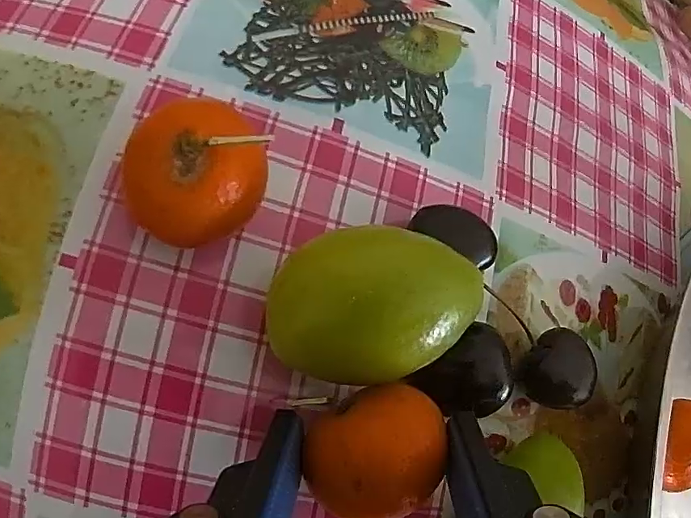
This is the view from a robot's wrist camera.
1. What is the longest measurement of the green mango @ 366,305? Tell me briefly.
In the real world, the longest dimension of the green mango @ 366,305 is about 0.052 m.
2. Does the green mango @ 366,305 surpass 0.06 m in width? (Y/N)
N
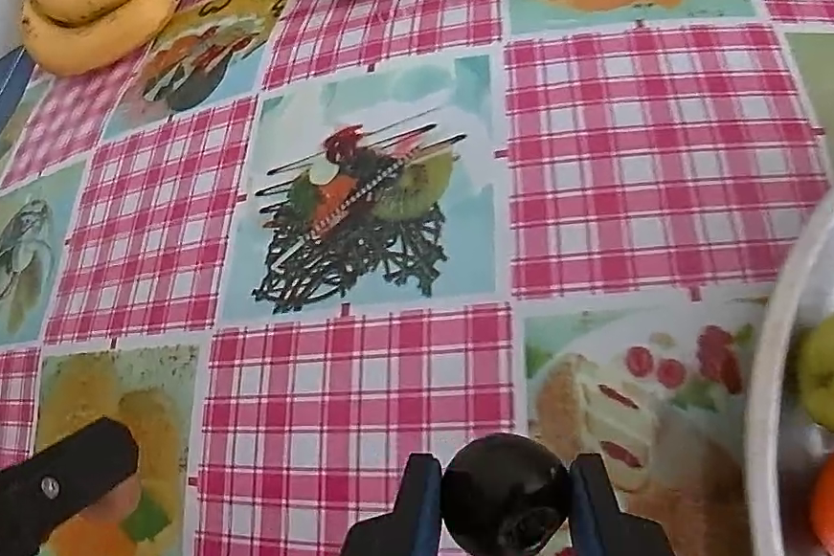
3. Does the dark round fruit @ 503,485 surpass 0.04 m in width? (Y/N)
N
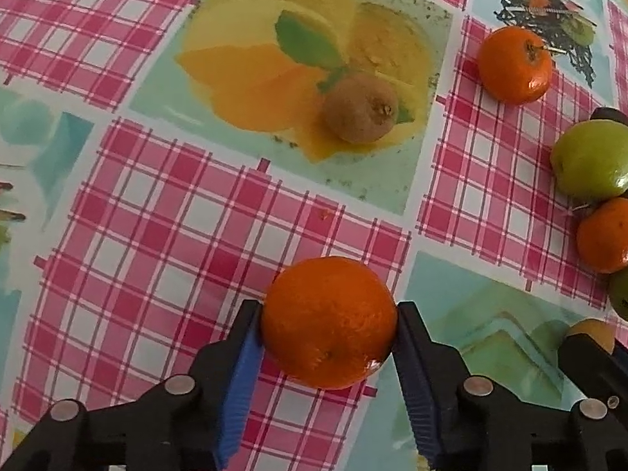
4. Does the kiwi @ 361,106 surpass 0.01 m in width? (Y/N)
Y
